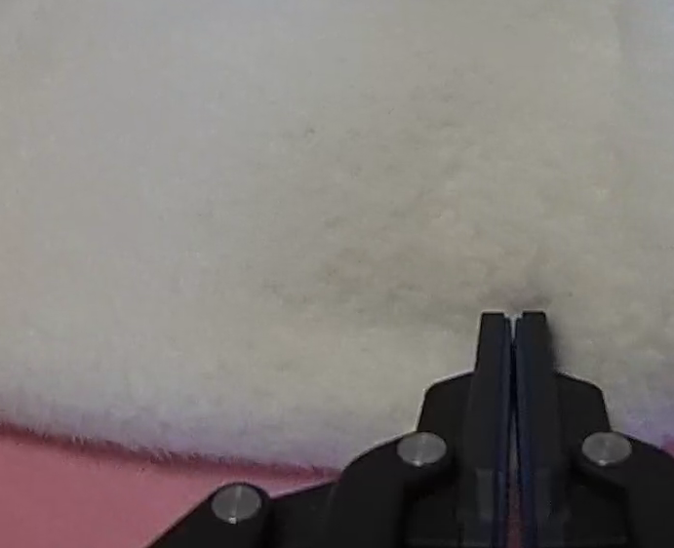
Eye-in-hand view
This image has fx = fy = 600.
From the viewpoint of this photo, the spot at (344, 115) is 0.15 m away.
The distance from the camera to the spot at (91, 266) is 0.16 m.
distance from the spot at (259, 403) to the spot at (440, 242) is roughly 0.05 m
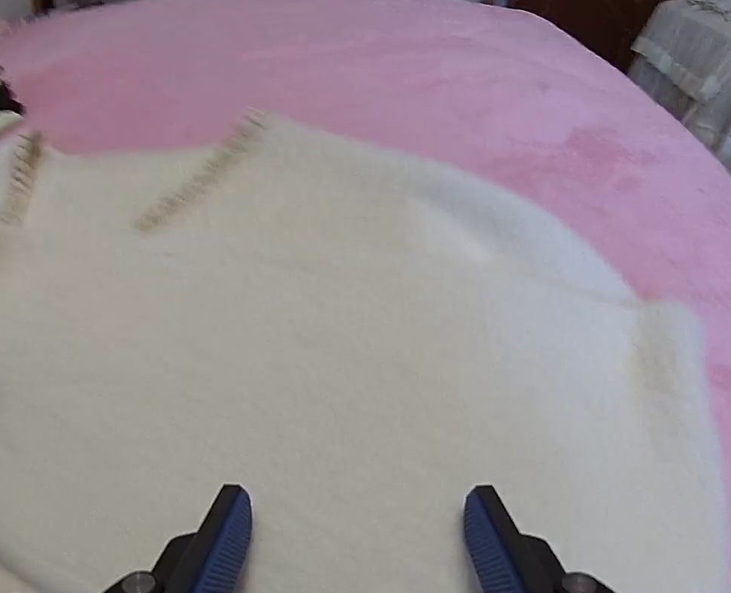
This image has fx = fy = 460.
From the viewpoint of this photo, the spot at (276, 214) is 0.22 m away.
The distance from the camera to the spot at (653, 183) is 0.33 m.
distance from the spot at (596, 278) to the spot at (265, 560) is roughly 0.19 m
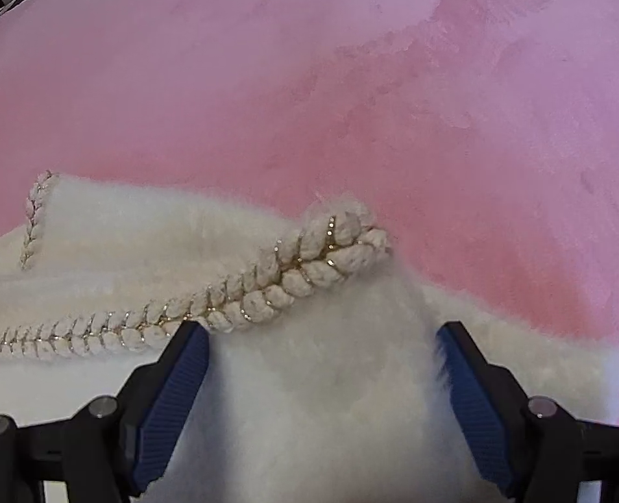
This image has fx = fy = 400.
From the viewpoint of this photo, the spot at (416, 160) is 0.16 m away.
The distance from the camera to the spot at (441, 206) is 0.15 m.
distance from the spot at (416, 160) to the spot at (300, 493) is roughly 0.14 m
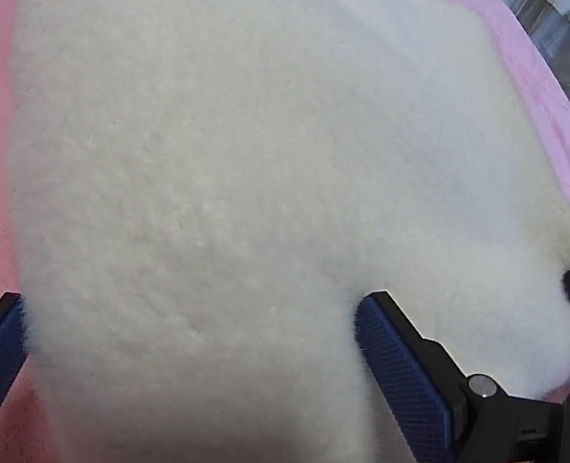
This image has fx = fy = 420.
From the viewpoint of this photo, the spot at (134, 122) is 0.10 m away.
The distance from the camera to the spot at (75, 254) is 0.10 m.
distance from the spot at (126, 432) to the spot at (251, 289) is roughly 0.05 m
